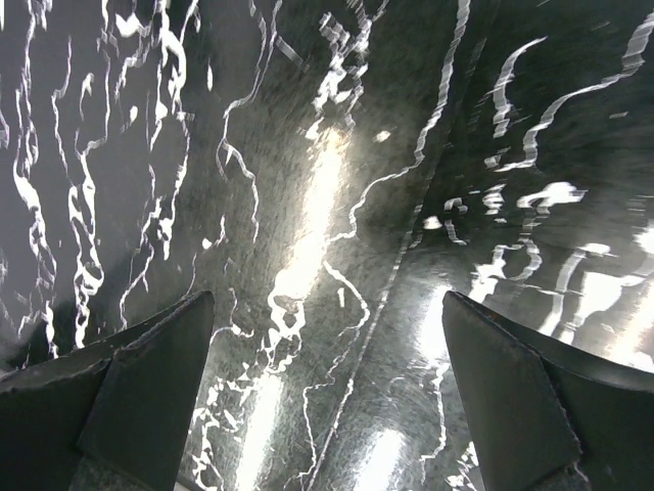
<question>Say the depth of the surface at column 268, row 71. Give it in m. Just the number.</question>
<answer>0.205</answer>
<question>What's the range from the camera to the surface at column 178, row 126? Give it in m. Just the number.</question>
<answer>0.232</answer>
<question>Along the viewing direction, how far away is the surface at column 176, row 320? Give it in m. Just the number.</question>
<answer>0.115</answer>
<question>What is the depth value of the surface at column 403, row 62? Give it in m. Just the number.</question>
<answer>0.183</answer>
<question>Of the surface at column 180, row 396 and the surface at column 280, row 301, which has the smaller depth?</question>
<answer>surface at column 180, row 396</answer>
